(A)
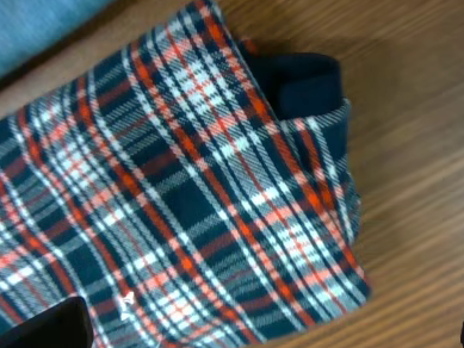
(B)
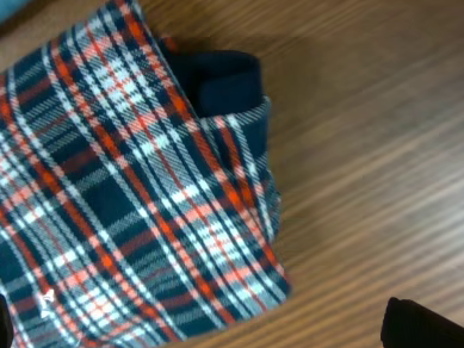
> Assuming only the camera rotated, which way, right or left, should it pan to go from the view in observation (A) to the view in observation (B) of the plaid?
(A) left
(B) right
B
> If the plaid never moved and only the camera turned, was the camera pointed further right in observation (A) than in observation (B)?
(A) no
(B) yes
A
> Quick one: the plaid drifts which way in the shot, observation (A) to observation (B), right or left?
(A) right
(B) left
B
